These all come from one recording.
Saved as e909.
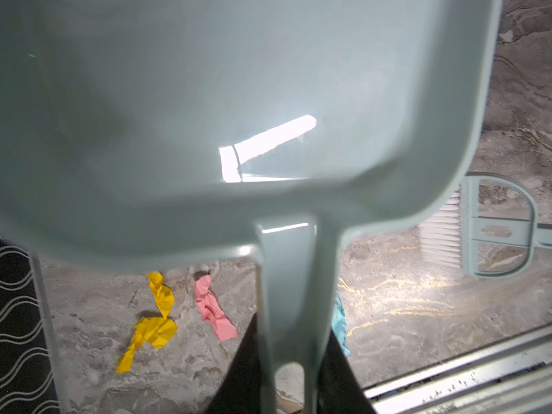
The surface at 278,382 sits 6.8 centimeters from the camera.
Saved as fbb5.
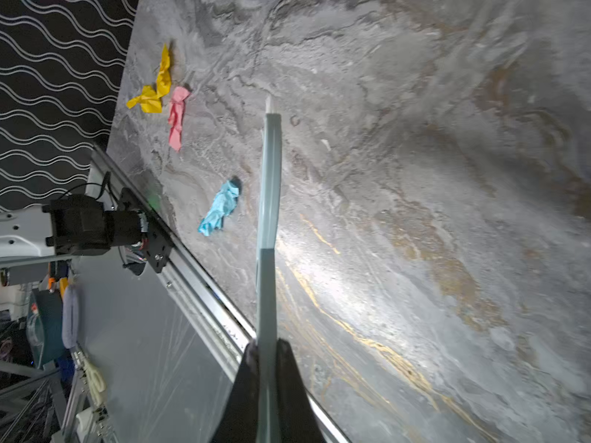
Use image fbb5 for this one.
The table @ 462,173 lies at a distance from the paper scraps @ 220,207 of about 27.3 centimeters.
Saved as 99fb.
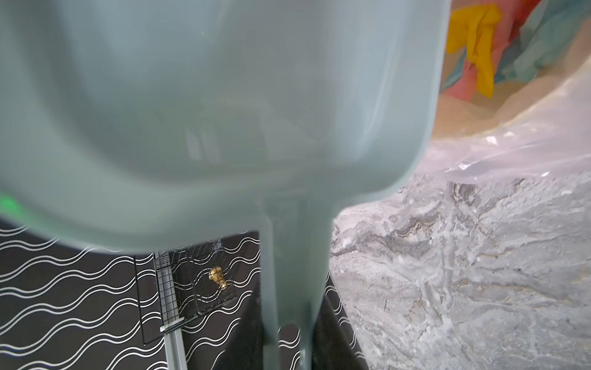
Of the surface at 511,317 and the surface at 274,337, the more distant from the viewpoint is the surface at 511,317.
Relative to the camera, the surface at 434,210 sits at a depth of 34.8 centimeters.
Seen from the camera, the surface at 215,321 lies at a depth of 46.6 centimeters.
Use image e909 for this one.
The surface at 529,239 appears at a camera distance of 17.9 centimeters.
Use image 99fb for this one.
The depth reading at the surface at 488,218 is 29.3 centimeters.
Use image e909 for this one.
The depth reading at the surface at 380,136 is 6.2 centimeters.
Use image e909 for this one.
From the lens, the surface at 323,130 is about 6.1 centimeters away.
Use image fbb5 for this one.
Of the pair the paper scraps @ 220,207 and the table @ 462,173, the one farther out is the paper scraps.
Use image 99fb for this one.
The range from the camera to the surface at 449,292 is 34.3 centimeters.
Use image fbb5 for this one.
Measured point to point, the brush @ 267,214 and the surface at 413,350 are 21.3 centimeters apart.
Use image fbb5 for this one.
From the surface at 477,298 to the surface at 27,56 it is 78.4 centimeters.
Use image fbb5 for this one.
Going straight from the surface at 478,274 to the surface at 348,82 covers 20.5 centimeters.
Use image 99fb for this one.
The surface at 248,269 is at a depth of 55.4 centimeters.
